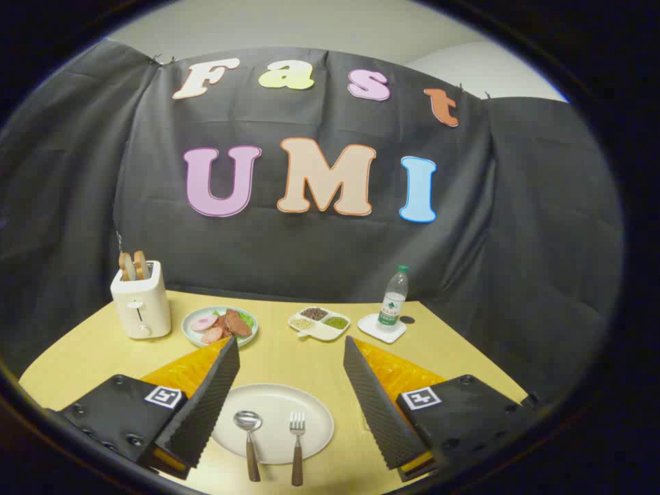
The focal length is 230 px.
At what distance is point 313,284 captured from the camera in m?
0.86

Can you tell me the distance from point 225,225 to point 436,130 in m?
1.06

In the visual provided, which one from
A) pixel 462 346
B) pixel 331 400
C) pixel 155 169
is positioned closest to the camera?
pixel 331 400

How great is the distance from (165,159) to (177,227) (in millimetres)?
346

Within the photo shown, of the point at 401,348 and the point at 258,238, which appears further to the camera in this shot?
the point at 258,238

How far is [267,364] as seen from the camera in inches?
16.12

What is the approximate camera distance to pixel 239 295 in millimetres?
813

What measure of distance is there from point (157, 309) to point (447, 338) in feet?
2.66

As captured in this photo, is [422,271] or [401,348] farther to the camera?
[422,271]

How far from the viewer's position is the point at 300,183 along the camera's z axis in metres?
0.78

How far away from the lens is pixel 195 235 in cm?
74.4

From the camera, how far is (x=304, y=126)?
29.47 inches

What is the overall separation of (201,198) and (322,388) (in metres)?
0.80

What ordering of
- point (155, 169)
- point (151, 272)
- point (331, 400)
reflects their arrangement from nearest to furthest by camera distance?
point (331, 400) → point (151, 272) → point (155, 169)

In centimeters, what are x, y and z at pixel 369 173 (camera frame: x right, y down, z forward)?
(16.0, -32.9, 83.0)

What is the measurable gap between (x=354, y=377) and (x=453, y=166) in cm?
111.0

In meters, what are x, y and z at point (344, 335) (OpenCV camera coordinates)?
(0.045, 0.280, 0.589)

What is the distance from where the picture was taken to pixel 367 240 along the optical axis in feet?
2.86

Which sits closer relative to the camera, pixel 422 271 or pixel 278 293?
pixel 278 293

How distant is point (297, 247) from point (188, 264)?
0.44 metres

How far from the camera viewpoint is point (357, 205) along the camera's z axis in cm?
83.7

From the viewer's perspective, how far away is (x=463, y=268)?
0.97 meters

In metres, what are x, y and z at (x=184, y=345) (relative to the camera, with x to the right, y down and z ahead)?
(-0.334, 0.265, 0.400)
